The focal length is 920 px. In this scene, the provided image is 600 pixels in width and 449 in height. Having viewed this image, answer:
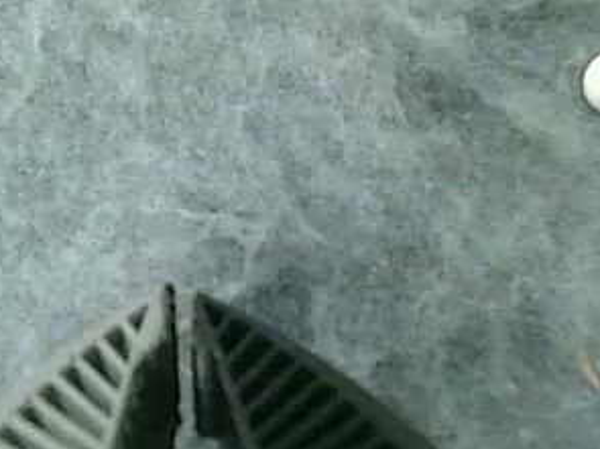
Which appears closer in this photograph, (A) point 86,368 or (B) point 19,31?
(A) point 86,368

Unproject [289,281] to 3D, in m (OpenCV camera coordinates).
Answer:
(-0.002, 0.009, 0.144)

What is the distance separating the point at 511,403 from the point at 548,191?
3.4cm

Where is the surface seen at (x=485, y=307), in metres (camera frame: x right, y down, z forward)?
(0.029, 0.013, 0.144)

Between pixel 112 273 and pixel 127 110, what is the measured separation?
0.087 feet

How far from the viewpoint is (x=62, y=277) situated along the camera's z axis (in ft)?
0.47

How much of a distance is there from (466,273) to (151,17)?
66 mm

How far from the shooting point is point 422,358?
0.467 ft

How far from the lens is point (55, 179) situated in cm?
14.6

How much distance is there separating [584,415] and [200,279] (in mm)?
62

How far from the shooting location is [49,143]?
0.15m

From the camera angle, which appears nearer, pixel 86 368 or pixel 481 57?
pixel 86 368

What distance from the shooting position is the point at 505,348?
143 millimetres

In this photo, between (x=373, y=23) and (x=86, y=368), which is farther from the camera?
(x=373, y=23)

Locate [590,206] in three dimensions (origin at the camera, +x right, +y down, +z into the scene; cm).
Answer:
(4.6, -0.3, 14.7)

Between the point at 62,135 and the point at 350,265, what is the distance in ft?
0.17

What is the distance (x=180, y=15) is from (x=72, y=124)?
0.03 metres

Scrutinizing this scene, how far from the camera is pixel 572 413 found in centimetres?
14.2

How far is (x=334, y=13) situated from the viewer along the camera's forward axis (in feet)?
0.50

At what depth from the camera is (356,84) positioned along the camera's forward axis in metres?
0.15

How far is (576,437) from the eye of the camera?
141 millimetres
